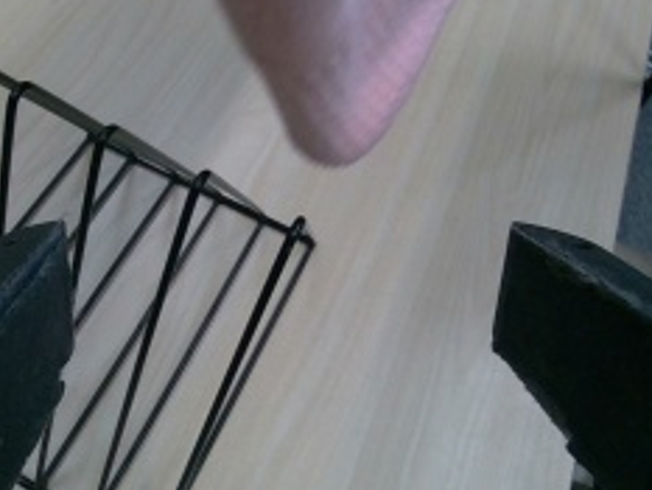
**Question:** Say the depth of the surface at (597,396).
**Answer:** 8 cm

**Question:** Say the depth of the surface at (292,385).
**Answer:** 33 cm

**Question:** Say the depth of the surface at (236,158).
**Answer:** 39 cm

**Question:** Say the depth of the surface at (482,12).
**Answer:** 49 cm

